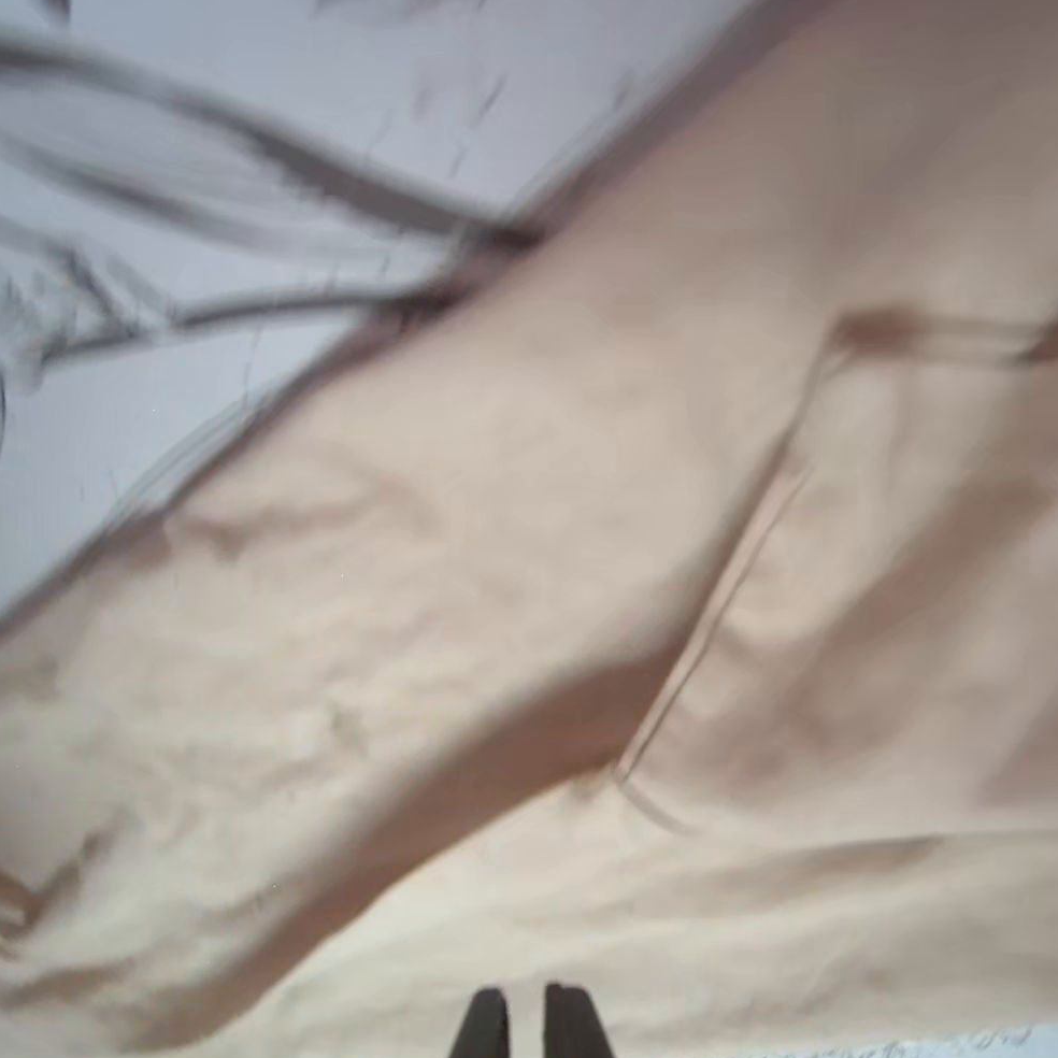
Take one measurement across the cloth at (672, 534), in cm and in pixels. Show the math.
Real size ≈ 24.6 cm
Edge pixels: (637, 165), (722, 1053)
Size in pixels = sqrt((722 - 637)^2 + (1053 - 165)^2) = 892 px
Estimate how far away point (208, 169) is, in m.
0.172
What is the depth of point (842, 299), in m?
0.149
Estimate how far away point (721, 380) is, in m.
0.160
